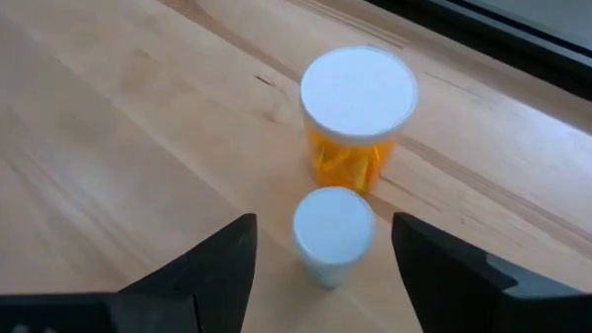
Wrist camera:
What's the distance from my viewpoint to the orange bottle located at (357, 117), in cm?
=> Depth: 11.7 cm.
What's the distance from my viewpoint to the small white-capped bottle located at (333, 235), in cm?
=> Depth: 11.3 cm.
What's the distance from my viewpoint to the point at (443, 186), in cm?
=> Depth: 16.9 cm.
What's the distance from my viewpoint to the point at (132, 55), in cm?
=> Depth: 23.2 cm.
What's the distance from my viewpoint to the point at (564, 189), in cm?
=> Depth: 16.4 cm.
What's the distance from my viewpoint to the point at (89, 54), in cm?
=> Depth: 23.5 cm.
